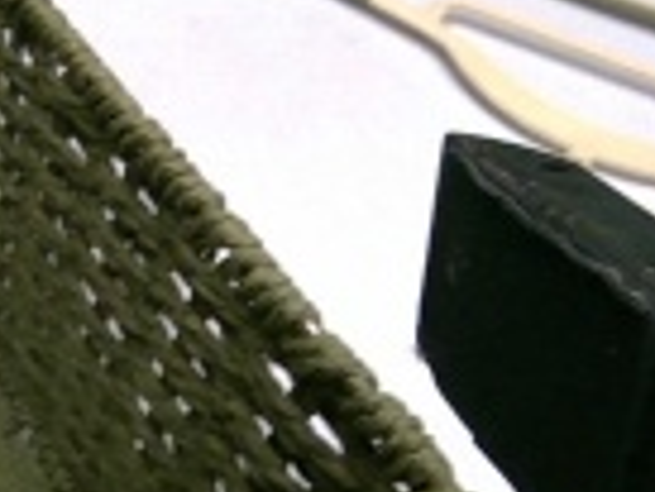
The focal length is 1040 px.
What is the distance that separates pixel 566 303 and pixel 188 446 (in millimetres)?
118

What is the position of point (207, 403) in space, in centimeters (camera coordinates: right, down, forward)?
(-2.2, 2.8, 18.8)

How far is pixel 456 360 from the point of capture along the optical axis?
111 millimetres

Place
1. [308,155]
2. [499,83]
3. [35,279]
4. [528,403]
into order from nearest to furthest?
[528,403]
[35,279]
[308,155]
[499,83]

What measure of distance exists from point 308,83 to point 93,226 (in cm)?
22.2

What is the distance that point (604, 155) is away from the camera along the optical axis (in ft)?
1.404

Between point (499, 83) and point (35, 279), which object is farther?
point (499, 83)

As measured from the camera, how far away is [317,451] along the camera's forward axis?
0.165m

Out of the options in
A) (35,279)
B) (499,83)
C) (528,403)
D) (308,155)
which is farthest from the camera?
(499,83)

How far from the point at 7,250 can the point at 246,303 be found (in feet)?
0.337

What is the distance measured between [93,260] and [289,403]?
6.3 cm

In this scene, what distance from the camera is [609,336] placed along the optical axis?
0.291 ft

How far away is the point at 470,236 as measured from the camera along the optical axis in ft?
0.346

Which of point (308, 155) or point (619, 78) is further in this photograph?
point (619, 78)

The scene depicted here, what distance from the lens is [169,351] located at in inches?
7.61

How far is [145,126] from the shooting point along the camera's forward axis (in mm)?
185

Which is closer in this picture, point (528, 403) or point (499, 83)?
point (528, 403)

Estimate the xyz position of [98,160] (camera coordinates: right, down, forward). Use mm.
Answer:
(-44, -17, 197)

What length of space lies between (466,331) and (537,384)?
0.011m

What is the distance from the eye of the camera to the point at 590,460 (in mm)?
92

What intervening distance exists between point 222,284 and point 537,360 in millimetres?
85

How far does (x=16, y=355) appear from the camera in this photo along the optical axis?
261 mm

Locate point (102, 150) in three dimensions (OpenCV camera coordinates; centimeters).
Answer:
(-4.3, -1.8, 19.5)
